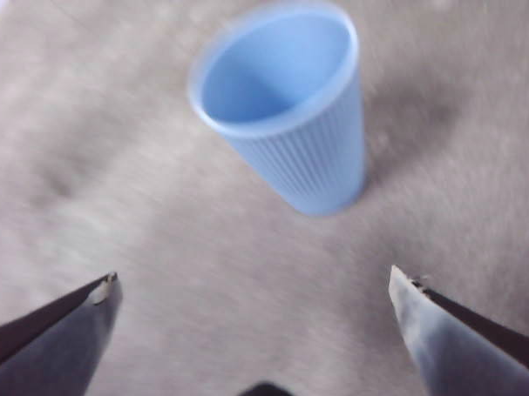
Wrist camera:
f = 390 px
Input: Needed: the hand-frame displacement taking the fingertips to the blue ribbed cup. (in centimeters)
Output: right: 1.0 cm, up: 5.6 cm and forward: 13.4 cm
